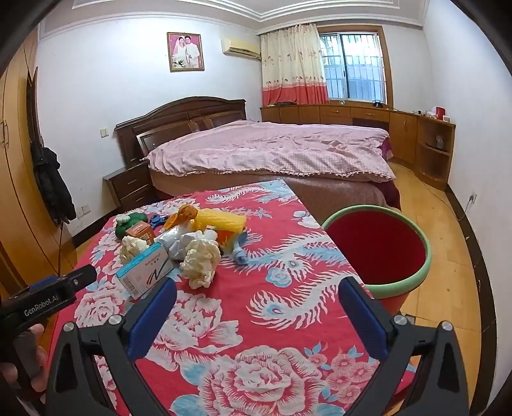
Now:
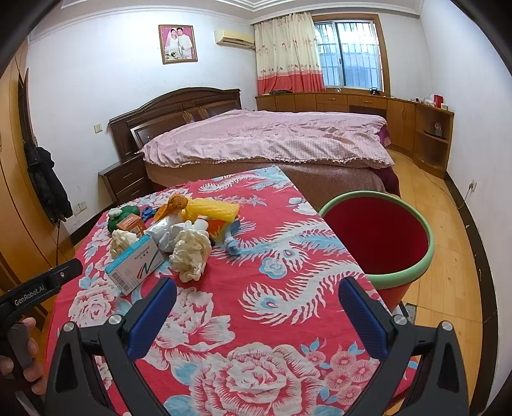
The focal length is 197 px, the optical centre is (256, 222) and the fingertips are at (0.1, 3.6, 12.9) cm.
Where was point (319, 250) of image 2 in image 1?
[321, 261]
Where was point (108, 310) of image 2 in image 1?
[116, 313]
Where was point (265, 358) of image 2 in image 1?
[271, 360]
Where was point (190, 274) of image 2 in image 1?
[200, 281]
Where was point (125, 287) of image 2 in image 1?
[134, 291]
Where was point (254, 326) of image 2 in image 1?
[260, 331]
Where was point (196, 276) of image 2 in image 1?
[206, 284]
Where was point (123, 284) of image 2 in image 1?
[133, 289]
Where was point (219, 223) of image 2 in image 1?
[227, 234]
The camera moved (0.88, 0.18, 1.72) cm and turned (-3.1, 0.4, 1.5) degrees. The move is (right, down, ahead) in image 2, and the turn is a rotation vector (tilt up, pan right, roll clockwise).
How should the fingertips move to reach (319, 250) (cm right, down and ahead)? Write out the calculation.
Same point in image 1: (321, 261)
Lens distortion: small
Without the rotation = (321, 261) rotated by (3.1, -0.4, -1.5) degrees = (320, 248)
Shift in y = 248 − 250 = -2 px, too small to triangulate
Depth ≈ 25.5 cm
Right of the camera ≈ 8.4 cm
Down from the camera ≈ 3.8 cm
Offset = (right, down, depth) − fingertips = (8.4, 3.8, 25.5) − (0.1, 3.6, 12.9) = (8.3, 0.2, 12.6) cm
Between the fingers? no
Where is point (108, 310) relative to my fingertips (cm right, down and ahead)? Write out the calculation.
Same point in image 1: (116, 313)
Lens distortion: too large to triangulate
Depth ≈ 20.6 cm
Right of the camera ≈ -21.9 cm
Down from the camera ≈ 13.0 cm
Offset = (right, down, depth) − fingertips = (-21.9, 13.0, 20.6) − (0.1, 3.6, 12.9) = (-22.0, 9.4, 7.7) cm
Between the fingers? no
